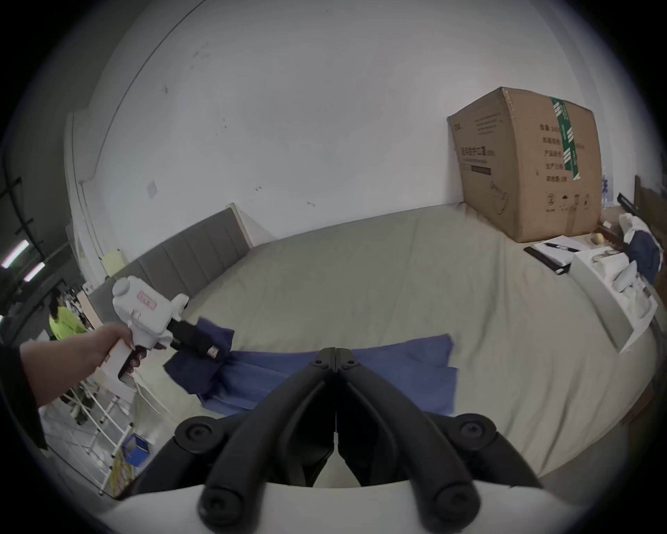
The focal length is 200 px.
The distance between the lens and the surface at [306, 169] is 110.7 cm.
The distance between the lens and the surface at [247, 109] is 95.1 cm.
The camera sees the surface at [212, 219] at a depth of 111.5 cm.
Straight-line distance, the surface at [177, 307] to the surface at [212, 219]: 105.6 cm.
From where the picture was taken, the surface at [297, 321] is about 48.5 cm away.
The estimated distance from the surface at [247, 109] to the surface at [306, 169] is 62.1 cm.
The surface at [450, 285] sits 42.2 cm from the camera.
